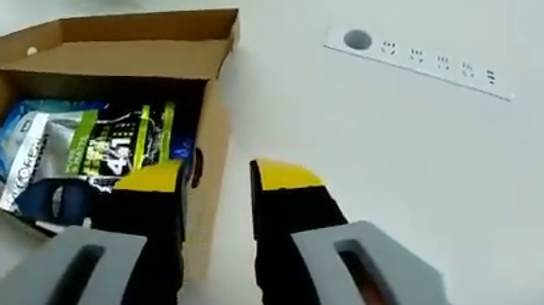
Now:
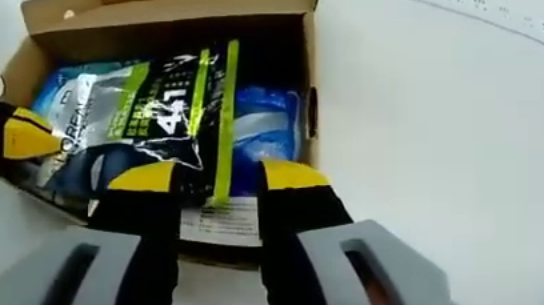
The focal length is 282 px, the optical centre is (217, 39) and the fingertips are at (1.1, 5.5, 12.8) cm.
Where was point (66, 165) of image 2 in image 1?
[26, 192]
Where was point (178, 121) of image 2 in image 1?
[123, 165]
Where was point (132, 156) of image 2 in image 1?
[87, 190]
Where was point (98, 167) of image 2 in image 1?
[58, 197]
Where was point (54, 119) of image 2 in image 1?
[15, 145]
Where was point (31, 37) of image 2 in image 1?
out of view
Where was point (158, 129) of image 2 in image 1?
[107, 170]
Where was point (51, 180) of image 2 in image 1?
[14, 203]
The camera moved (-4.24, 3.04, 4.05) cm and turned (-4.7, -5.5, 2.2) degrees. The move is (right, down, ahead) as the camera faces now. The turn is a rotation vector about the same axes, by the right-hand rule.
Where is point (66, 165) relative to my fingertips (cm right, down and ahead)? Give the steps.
In image 1: (26, 192)
Lens distortion: too large to triangulate
Depth by eye ≈ 16.4 cm
Right of the camera ≈ -10.7 cm
Down from the camera ≈ 9.0 cm
Offset = (right, down, depth) − fingertips = (-10.7, 9.0, 16.4) − (1.1, 5.5, 12.8) = (-11.8, 3.5, 3.6) cm
Between the fingers? no
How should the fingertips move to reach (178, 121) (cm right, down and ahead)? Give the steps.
In image 1: (123, 165)
Lens distortion: too large to triangulate
Depth by eye ≈ 16.6 cm
Right of the camera ≈ -2.4 cm
Down from the camera ≈ 5.1 cm
Offset = (right, down, depth) − fingertips = (-2.4, 5.1, 16.6) − (1.1, 5.5, 12.8) = (-3.5, -0.4, 3.8) cm
Between the fingers? no
